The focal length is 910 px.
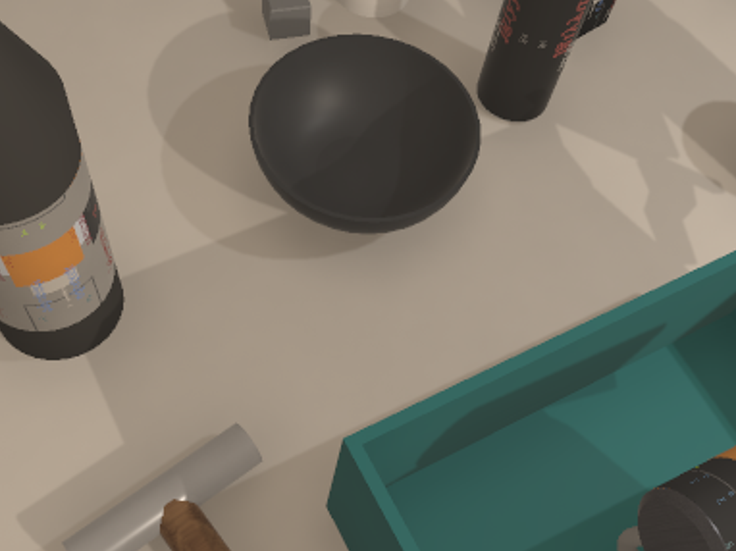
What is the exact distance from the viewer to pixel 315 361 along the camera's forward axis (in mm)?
553

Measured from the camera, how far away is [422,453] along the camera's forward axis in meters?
0.488

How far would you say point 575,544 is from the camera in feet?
1.680

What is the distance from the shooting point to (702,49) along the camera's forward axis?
713 millimetres

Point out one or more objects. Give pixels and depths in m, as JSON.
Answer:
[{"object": "bowl", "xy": [363, 131], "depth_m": 0.635}]

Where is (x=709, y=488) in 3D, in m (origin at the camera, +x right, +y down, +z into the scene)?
(0.147, 0.092, 0.388)

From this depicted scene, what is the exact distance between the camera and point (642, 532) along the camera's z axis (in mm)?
411

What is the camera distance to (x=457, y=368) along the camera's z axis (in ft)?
1.839

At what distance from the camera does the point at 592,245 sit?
0.615 metres

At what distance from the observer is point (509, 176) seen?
0.635 meters
